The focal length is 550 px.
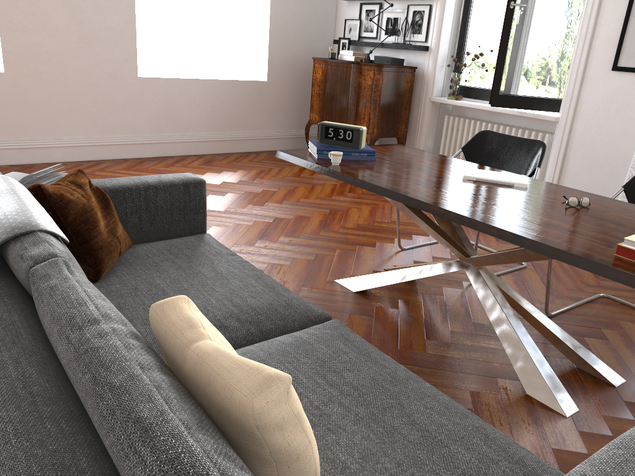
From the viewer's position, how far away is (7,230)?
1588mm

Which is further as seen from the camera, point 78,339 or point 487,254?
point 487,254

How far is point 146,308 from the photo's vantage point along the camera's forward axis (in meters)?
2.05

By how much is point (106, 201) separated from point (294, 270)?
1.33 m

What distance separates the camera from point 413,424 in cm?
151

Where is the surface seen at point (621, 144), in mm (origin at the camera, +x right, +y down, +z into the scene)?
(2540, -885, 4590)

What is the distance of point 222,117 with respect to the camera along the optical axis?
669cm

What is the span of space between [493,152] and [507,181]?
1.16m

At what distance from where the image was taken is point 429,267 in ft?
9.73

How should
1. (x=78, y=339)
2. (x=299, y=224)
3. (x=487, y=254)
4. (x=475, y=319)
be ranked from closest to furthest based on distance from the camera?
(x=78, y=339) → (x=487, y=254) → (x=475, y=319) → (x=299, y=224)

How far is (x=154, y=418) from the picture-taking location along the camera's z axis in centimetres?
87

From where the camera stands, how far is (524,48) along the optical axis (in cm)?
501

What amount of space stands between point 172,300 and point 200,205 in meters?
1.74

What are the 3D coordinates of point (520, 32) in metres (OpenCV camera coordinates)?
(1.84, -1.97, 4.97)

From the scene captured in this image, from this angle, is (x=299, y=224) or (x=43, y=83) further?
(x=43, y=83)

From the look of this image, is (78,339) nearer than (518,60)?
Yes

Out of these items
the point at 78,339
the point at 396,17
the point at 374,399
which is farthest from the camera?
the point at 396,17

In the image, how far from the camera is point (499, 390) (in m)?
2.42

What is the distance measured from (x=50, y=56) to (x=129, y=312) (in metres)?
4.42

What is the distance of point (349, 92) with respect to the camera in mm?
6166

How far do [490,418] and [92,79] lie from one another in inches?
205

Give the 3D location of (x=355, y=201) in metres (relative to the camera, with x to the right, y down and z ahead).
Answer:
(0.36, -0.46, 5.18)

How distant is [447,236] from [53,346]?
6.94 ft
